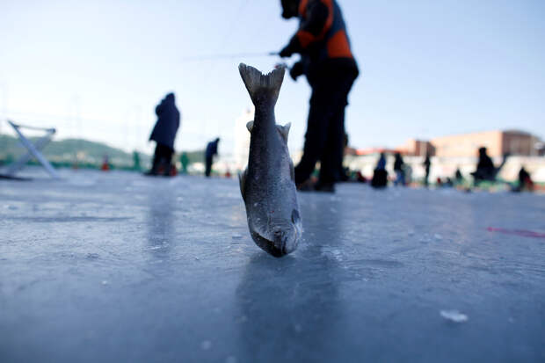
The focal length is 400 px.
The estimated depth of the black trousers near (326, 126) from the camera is 12.0ft.
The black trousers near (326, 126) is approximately 1.1ft in width.
